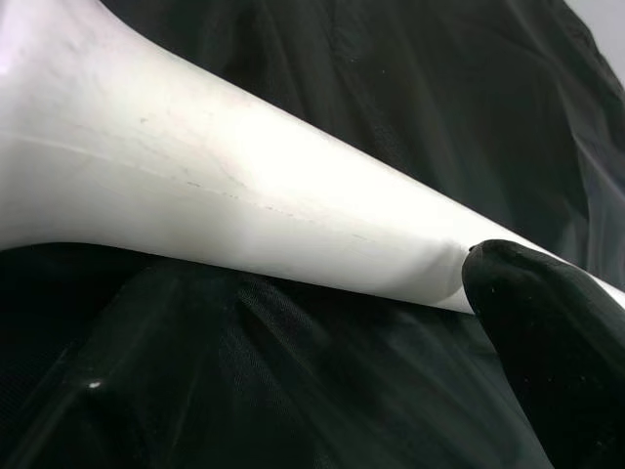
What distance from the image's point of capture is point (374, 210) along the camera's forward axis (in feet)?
0.28

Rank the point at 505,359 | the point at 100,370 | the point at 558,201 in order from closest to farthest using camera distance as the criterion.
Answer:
the point at 100,370, the point at 505,359, the point at 558,201

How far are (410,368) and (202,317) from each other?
0.271ft

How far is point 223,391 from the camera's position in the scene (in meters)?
0.10

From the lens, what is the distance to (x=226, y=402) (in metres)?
0.10

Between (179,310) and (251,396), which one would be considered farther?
(251,396)

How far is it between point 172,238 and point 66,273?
0.03 m

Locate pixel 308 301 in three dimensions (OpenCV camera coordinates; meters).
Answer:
(-0.002, 0.020, 0.116)

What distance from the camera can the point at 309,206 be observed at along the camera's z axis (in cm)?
7.7

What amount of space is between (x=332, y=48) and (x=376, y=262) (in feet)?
0.42

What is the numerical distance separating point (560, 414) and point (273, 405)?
6.4cm

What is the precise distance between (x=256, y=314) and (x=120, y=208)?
0.178 ft

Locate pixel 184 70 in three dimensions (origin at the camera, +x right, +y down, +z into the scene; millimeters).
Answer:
(-22, -28, 67)

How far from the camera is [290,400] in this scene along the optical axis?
10.4 centimetres

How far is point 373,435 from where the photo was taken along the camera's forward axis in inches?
4.51

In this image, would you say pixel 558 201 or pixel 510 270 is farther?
pixel 558 201

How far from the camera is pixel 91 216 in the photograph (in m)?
0.06

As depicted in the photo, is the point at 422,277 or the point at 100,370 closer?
the point at 100,370

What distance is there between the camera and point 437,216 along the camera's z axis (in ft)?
0.33

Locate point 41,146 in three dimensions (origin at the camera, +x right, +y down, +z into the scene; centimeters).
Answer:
(-3.7, -1.2, 5.3)

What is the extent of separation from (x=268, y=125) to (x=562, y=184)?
1.001ft

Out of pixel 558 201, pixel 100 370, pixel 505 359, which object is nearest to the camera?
pixel 100 370

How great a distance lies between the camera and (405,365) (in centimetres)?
13.0
